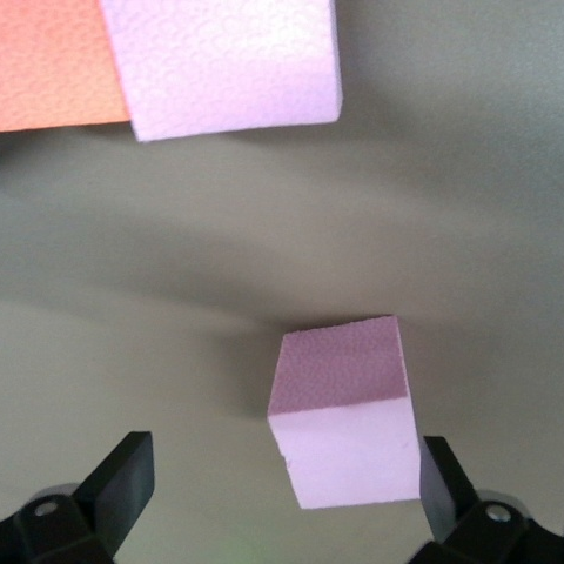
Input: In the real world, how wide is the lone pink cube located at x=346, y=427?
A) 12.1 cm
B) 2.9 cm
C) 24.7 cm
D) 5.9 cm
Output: D
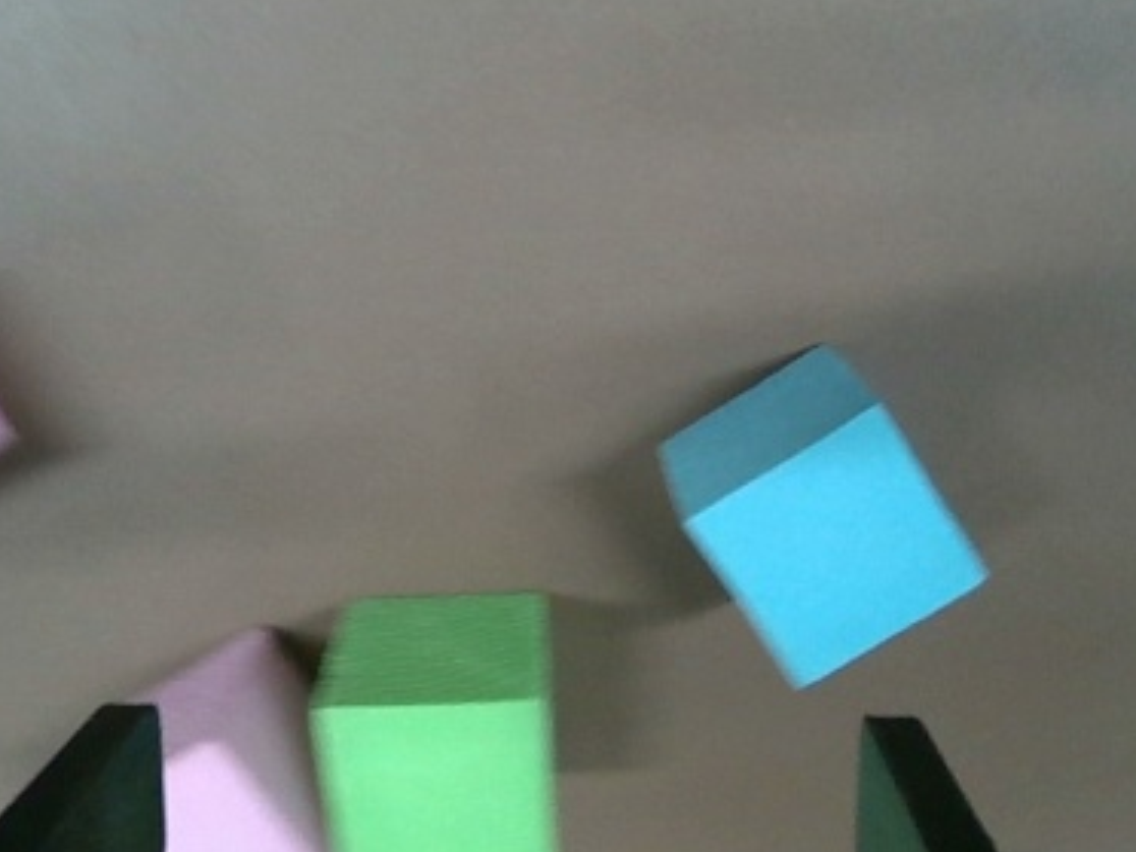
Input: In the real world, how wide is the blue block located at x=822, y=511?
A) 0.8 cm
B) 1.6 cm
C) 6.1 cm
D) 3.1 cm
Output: C
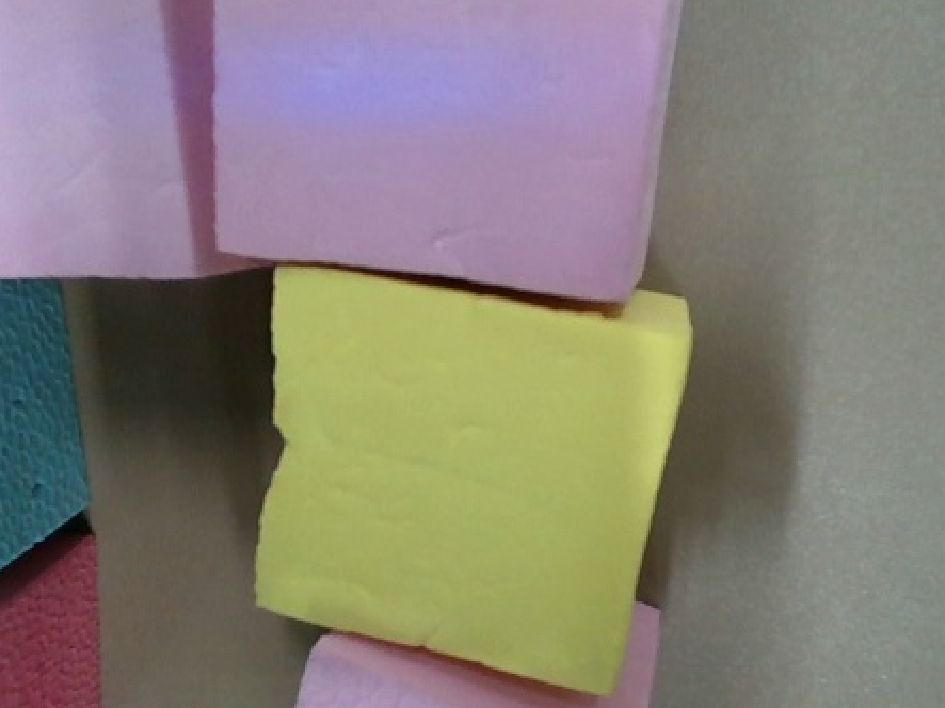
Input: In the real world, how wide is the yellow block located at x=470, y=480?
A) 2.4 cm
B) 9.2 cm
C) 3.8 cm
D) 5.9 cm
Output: D
